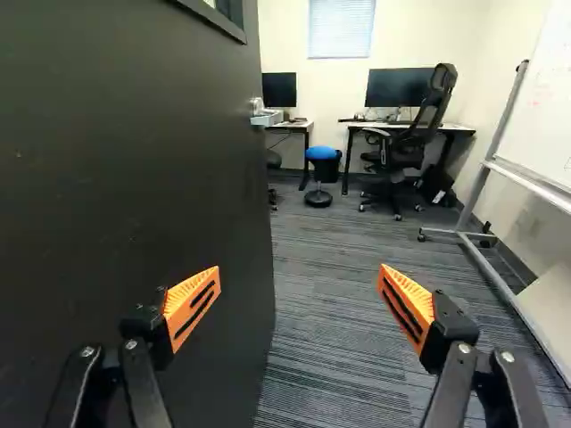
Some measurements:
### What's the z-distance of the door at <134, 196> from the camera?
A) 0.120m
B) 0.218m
B

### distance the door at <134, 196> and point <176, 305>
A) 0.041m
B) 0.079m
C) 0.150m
C

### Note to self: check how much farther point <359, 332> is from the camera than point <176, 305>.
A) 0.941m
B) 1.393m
A

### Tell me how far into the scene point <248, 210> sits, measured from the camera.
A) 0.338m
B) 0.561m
B

